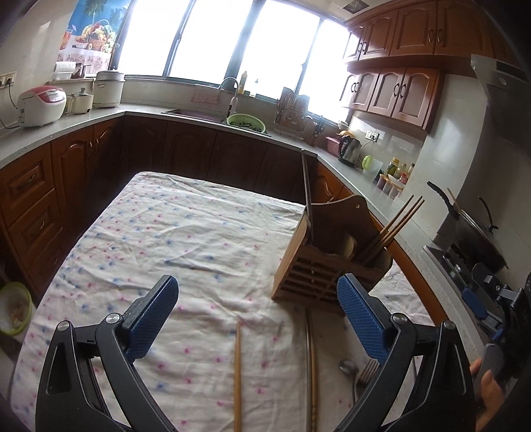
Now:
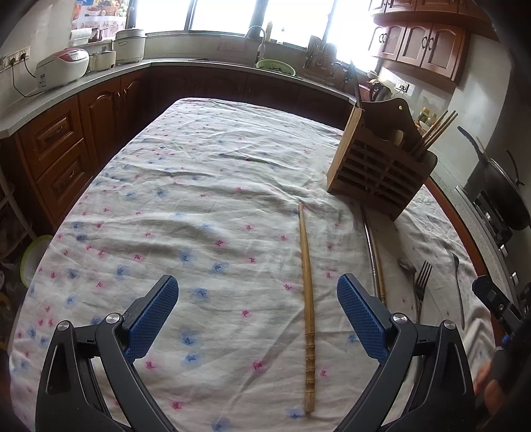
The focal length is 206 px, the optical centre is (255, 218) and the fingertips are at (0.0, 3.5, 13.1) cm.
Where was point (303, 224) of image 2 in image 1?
[239, 344]
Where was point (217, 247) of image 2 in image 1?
[158, 369]
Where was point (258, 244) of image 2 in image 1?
[194, 367]
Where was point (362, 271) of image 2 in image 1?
[296, 383]
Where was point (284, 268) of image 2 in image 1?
[217, 388]
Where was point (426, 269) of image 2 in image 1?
[372, 364]
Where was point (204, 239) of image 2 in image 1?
[148, 361]
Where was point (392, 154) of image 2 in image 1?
[340, 266]
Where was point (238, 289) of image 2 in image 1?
[177, 405]
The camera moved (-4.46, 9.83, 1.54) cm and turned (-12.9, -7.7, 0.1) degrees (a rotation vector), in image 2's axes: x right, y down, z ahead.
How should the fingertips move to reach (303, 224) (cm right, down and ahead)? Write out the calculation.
Same point in image 1: (239, 344)
Lens distortion: too large to triangulate
Depth ~ 23.8 cm
Right of the camera ~ 5.7 cm
Down from the camera ~ 0.7 cm
From the fingertips = (right, down, depth) - fingertips = (5.7, 0.7, 23.8) - (0.0, 3.5, 13.1) = (5.7, -2.8, 10.7) cm
Between the fingers? no
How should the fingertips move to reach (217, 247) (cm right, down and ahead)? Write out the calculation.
Same point in image 1: (158, 369)
Lens distortion: too large to triangulate
Depth ~ 19.4 cm
Right of the camera = (x - centre x) * depth / focal length = (217 - 255) * 19.4 / 206 = -3.6 cm
Down from the camera = (y - centre y) * depth / focal length = (247 - 218) * 19.4 / 206 = 2.7 cm
From the fingertips = (right, down, depth) - fingertips = (-3.6, 2.7, 19.4) - (0.0, 3.5, 13.1) = (-3.6, -0.8, 6.3) cm
Between the fingers? no
